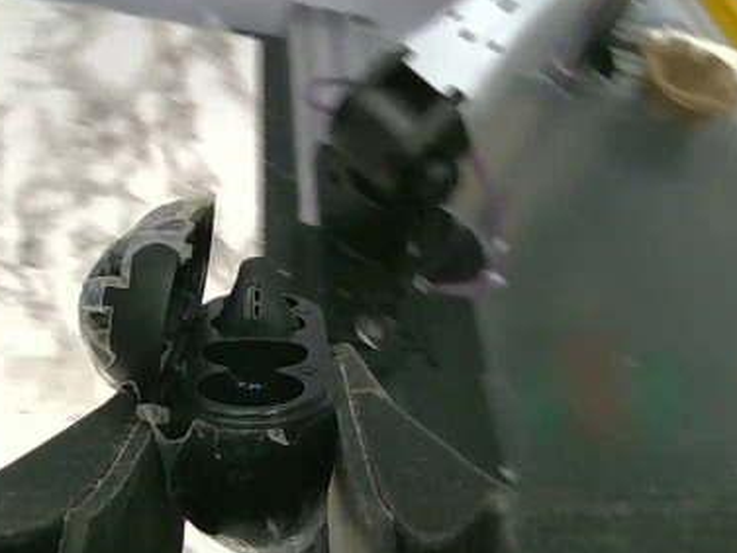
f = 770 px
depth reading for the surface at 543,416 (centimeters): 53
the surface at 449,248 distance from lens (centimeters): 61
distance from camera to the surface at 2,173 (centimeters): 52
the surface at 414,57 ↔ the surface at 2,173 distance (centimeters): 30
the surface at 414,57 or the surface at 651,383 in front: surface at 414,57
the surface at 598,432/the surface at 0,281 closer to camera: surface at 0,281
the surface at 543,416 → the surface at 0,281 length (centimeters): 37
